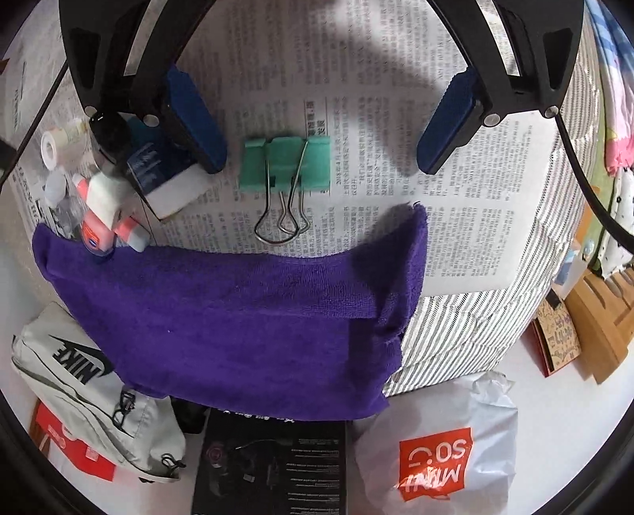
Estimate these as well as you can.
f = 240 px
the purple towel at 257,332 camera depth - 181 millimeters
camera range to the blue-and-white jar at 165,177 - 89 millimeters
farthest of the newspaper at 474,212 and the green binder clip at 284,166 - the newspaper
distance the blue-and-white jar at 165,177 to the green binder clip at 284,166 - 55 millimeters
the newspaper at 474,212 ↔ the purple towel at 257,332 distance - 180 millimeters
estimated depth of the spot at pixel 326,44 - 83 millimeters
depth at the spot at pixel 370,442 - 225 millimeters
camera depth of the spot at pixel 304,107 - 101 millimeters
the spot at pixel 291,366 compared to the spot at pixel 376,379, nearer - the spot at pixel 376,379
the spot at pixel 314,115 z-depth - 103 millimeters
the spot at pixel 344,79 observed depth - 94 millimeters
